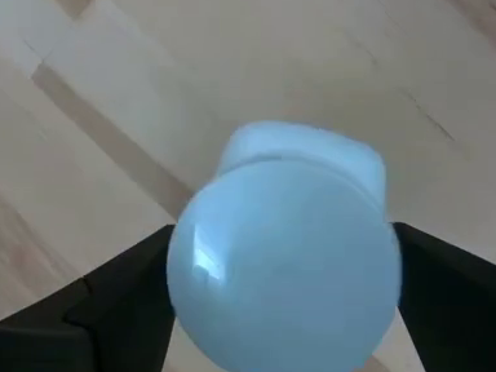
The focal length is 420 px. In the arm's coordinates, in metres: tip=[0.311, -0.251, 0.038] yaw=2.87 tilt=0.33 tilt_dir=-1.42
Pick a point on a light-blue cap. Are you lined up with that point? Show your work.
Light-blue cap: at (287, 271)
Spot straight below the gripper: (283, 244)
Error right in the picture ≈ 0.003 m
Error up in the picture ≈ 0.004 m
Picture right, in the arm's axes = (cos(yaw), sin(yaw)) = (cos(2.87), sin(2.87)) = (-0.963, 0.268)
Picture up, in the arm's axes = (-sin(yaw), cos(yaw)) = (-0.268, -0.963)
Move = error right * picture right + error up * picture up = 0.003 * (-0.963, 0.268) + 0.004 * (-0.268, -0.963) = (-0.004, -0.003) m
Goal = tip + move = (0.311, -0.251) + (-0.004, -0.003) = (0.307, -0.254) m
Distance to move = sqrt((-0.004)^2 + (-0.003)^2) = 0.005 m
Lined up (within 0.02 m)? 0.005 < 0.02, so yes
